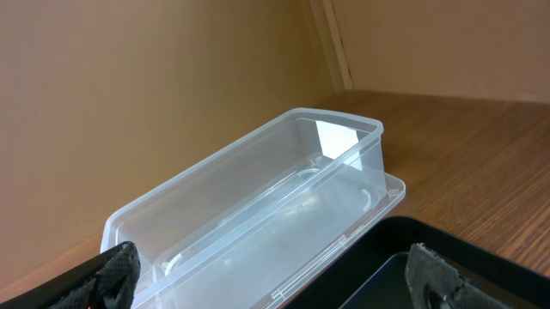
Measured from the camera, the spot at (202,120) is 61.3 centimeters away.
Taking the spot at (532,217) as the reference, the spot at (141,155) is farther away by 30.1 centimeters.
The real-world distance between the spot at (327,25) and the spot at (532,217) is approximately 59.6 centimeters.
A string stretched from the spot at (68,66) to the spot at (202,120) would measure 25.3 centimeters.
